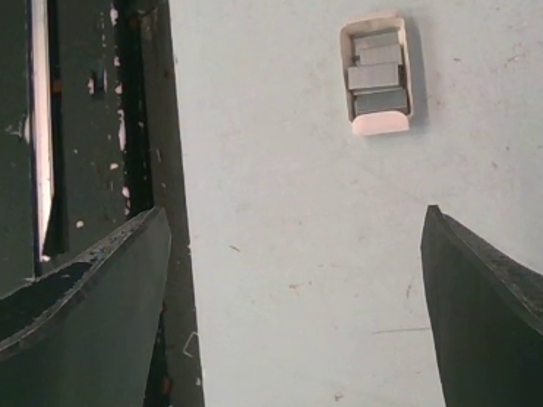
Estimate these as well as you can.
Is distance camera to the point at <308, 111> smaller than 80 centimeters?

Yes.

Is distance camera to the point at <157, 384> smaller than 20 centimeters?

No.

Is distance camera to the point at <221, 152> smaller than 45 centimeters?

Yes.

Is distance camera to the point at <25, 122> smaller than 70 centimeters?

Yes.

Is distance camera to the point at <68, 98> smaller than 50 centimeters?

Yes.

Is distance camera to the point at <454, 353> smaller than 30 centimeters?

Yes.

